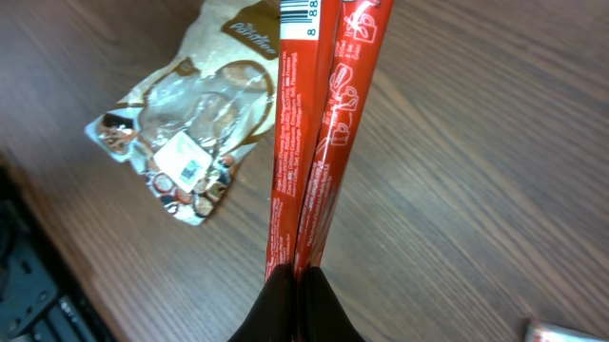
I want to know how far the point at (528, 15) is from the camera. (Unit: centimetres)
27.6cm.
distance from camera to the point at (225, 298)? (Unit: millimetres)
289mm.
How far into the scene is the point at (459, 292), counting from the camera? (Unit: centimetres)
25.2cm.
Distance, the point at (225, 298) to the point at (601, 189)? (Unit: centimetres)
33.2cm.
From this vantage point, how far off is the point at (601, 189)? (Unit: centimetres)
24.4cm.
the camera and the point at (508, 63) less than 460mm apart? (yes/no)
Yes.
